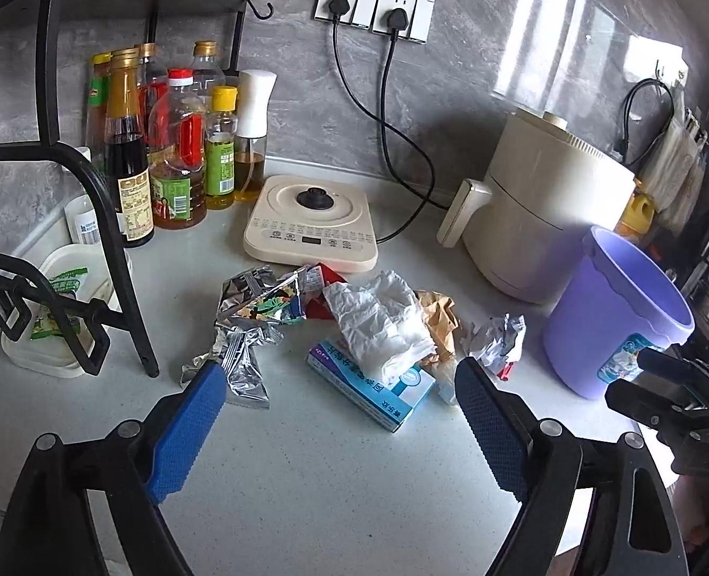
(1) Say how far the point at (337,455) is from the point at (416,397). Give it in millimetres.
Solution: Best guess: 85 mm.
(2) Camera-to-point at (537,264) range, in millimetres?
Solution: 408 mm or so.
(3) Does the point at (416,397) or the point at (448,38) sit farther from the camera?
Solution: Looks like the point at (448,38).
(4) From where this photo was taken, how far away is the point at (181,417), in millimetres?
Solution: Its depth is about 75 mm.
